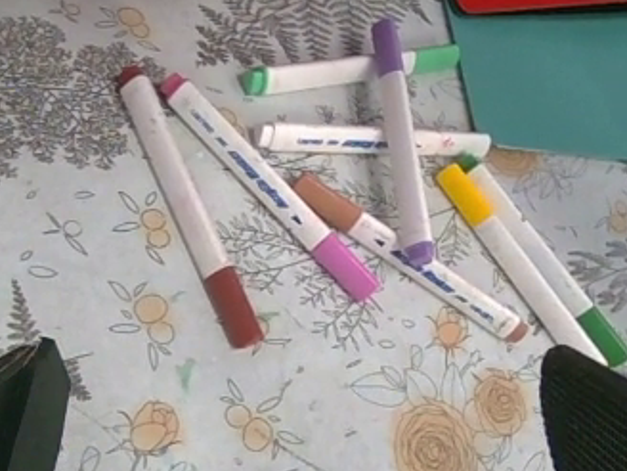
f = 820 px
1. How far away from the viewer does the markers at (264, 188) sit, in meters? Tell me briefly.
That's 0.340 meters.
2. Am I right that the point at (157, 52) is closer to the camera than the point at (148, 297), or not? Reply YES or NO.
NO
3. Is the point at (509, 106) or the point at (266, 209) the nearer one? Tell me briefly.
It looks like the point at (266, 209) is nearer.
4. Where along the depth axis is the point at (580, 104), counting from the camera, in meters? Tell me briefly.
It's 0.455 meters away.
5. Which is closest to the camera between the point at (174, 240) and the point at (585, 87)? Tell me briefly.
The point at (174, 240) is nearer.
